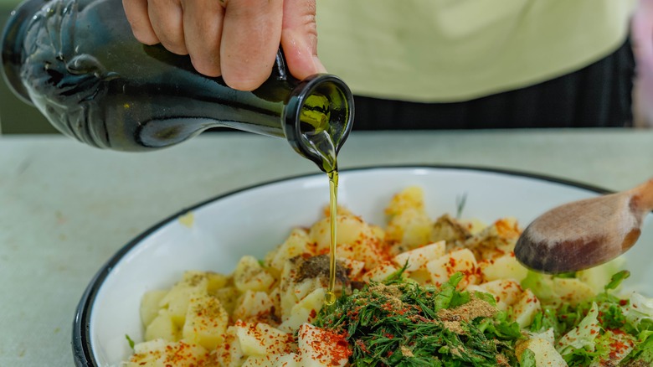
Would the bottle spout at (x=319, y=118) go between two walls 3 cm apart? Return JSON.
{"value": false}
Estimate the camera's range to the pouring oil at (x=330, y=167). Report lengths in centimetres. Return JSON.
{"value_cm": 46.2}
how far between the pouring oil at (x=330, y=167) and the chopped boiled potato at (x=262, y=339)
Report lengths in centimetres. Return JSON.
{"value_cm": 9.0}
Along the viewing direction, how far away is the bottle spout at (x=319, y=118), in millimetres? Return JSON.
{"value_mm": 455}
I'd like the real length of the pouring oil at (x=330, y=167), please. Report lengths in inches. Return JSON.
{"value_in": 3.8}
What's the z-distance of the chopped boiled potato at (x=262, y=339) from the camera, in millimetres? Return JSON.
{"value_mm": 470}
